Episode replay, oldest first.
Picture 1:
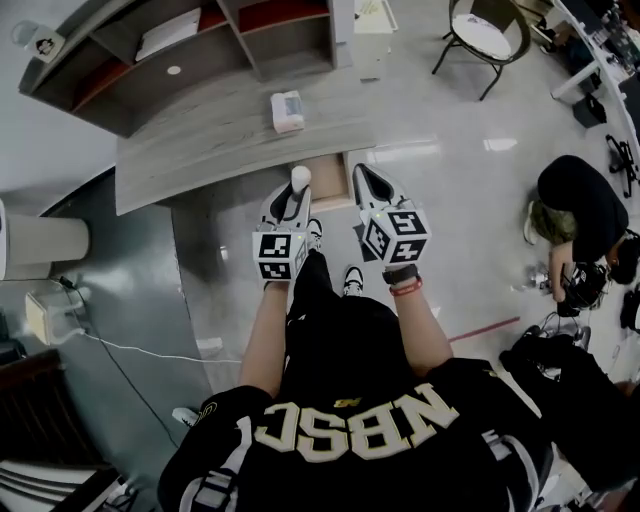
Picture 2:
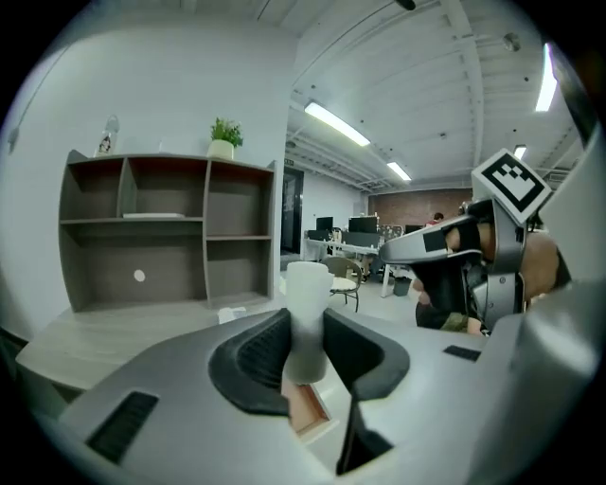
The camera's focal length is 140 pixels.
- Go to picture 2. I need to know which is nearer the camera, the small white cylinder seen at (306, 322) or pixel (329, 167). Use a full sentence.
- From the camera's viewpoint, the closer of the small white cylinder seen at (306, 322) and pixel (329, 167) is the small white cylinder seen at (306, 322).
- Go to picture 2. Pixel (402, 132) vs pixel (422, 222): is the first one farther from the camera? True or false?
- false
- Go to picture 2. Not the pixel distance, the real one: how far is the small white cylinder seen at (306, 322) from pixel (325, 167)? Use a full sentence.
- Between the small white cylinder seen at (306, 322) and pixel (325, 167), the distance is 4.16m.
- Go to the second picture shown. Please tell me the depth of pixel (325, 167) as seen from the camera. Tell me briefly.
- The camera is separated from pixel (325, 167) by 3.64m.
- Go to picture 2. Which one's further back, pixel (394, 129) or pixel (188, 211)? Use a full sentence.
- Depth comparison of pixel (394, 129) and pixel (188, 211): the farther is pixel (394, 129).
